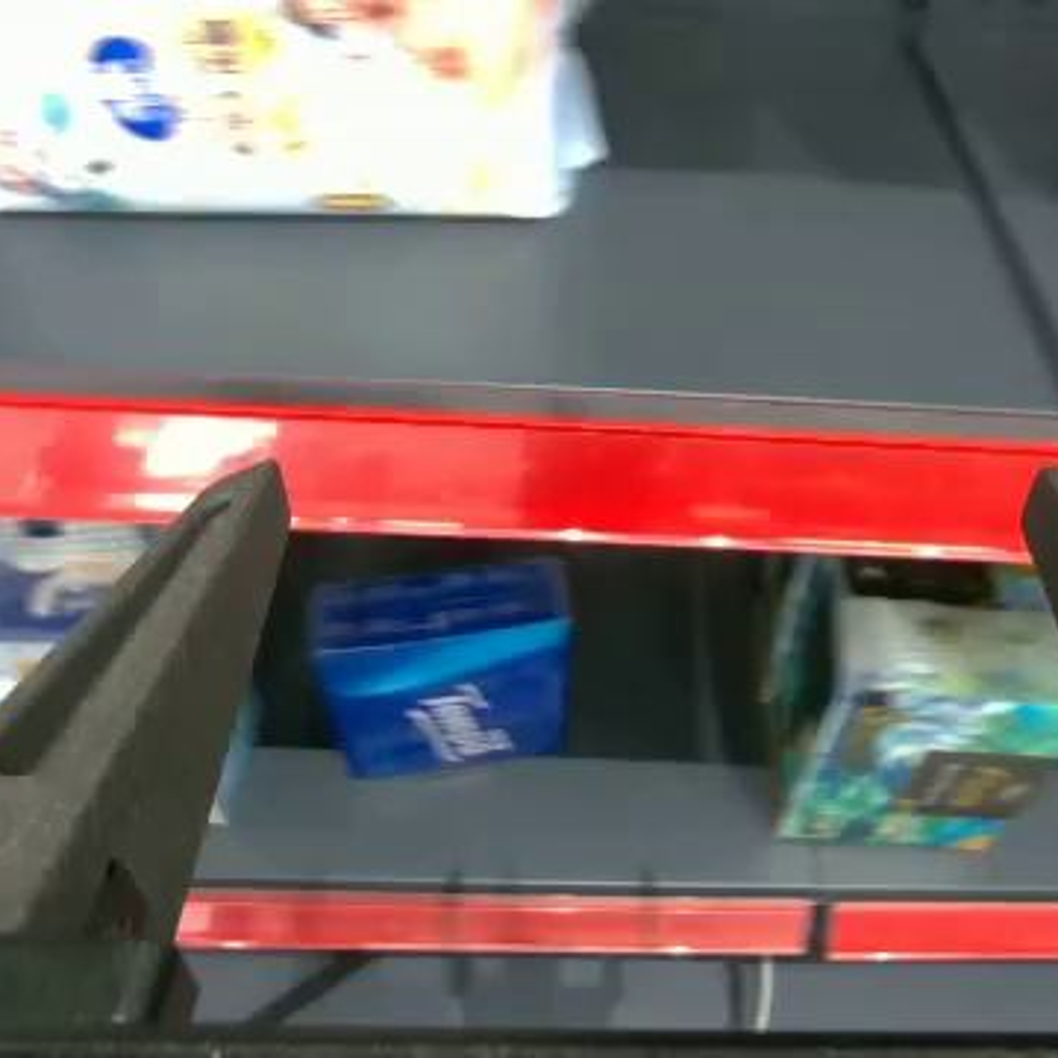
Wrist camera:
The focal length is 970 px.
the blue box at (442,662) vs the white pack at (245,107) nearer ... white pack
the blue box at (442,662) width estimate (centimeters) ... 14.4
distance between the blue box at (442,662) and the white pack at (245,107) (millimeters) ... 326
